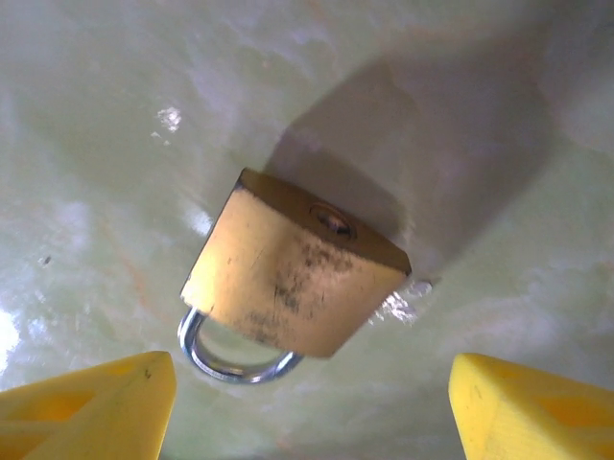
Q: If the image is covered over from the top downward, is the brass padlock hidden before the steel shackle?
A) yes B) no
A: A
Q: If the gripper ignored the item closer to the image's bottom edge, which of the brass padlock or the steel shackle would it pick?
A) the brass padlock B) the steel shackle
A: A
